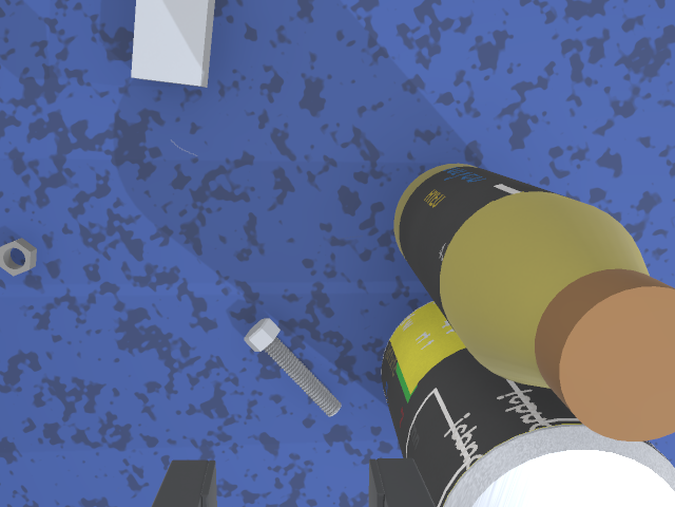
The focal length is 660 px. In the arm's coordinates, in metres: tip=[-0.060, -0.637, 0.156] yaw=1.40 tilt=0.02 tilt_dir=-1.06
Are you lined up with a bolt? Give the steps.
Bolt: pixel (290, 364)
Going straight down, the gripper lands at: (296, 317)
Gap right in the image ~ -0.002 m
Gap up in the image ~ -0.017 m
Image right, in the arm's axes = (cos(yaw), sin(yaw)) = (cos(1.40), sin(1.40)) = (0.170, 0.985)
Image up, in the arm's axes = (-sin(yaw), cos(yaw)) = (-0.985, 0.170)
Move = gap right * image right + gap up * image up = -0.002 * (0.170, 0.985) + (-0.017) * (-0.985, 0.170) = (0.016, -0.005) m
New position = tip + move = (-0.060, -0.637) + (0.016, -0.005) = (-0.044, -0.642) m
Length of the move = sqrt(0.016**2 + (-0.005)**2) = 0.017 m
Lined up (within 0.02 m)? 0.017 < 0.02, so yes
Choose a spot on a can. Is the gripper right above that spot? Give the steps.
Can: pixel (506, 433)
Going straight down, the gripper lands at: (296, 317)
Gap right in the image ~ 0.053 m
Gap up in the image ~ 0.007 m (measured in the arm's xy plane; from this camera angle, the point appears below the landing spot)
Image right, in the arm's axes = (cos(yaw), sin(yaw)) = (cos(1.40), sin(1.40)) = (0.170, 0.985)
Image up, in the arm's axes = (-sin(yaw), cos(yaw)) = (-0.985, 0.170)
Move = gap right * image right + gap up * image up = 0.053 * (0.170, 0.985) + 0.007 * (-0.985, 0.170) = (0.002, 0.053) m
New position = tip + move = (-0.060, -0.637) + (0.002, 0.053) = (-0.058, -0.584) m
Length of the move = sqrt(0.002**2 + 0.053**2) = 0.053 m
Lined up (within 0.02 m)? 0.053 >= 0.02, so no
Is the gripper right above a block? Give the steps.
Block: pixel (173, 41)
Going straight down, the gripper lands at: (296, 317)
Gap right in the image ~ -0.044 m
Gap up in the image ~ 0.110 m
Image right, in the arm's axes = (cos(yaw), sin(yaw)) = (cos(1.40), sin(1.40)) = (0.170, 0.985)
Image up, in the arm's axes = (-sin(yaw), cos(yaw)) = (-0.985, 0.170)
Move = gap right * image right + gap up * image up = -0.044 * (0.170, 0.985) + 0.110 * (-0.985, 0.170) = (-0.116, -0.025) m
New position = tip + move = (-0.060, -0.637) + (-0.116, -0.025) = (-0.176, -0.662) m
Length of the move = sqrt((-0.116)**2 + (-0.025)**2) = 0.119 m
Lined up (within 0.02 m)? 0.119 >= 0.02, so no
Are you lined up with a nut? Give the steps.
Nut: pixel (7, 261)
Going straight down, the gripper lands at: (296, 317)
Gap right in the image ~ -0.118 m
Gap up in the image ~ 0.026 m
Image right, in the arm's axes = (cos(yaw), sin(yaw)) = (cos(1.40), sin(1.40)) = (0.170, 0.985)
Image up, in the arm's axes = (-sin(yaw), cos(yaw)) = (-0.985, 0.170)
Move = gap right * image right + gap up * image up = -0.118 * (0.170, 0.985) + 0.026 * (-0.985, 0.170) = (-0.046, -0.112) m
New position = tip + move = (-0.060, -0.637) + (-0.046, -0.112) = (-0.106, -0.749) m
Length of the move = sqrt((-0.046)**2 + (-0.112)**2) = 0.121 m
Lined up (within 0.02 m)? 0.121 >= 0.02, so no
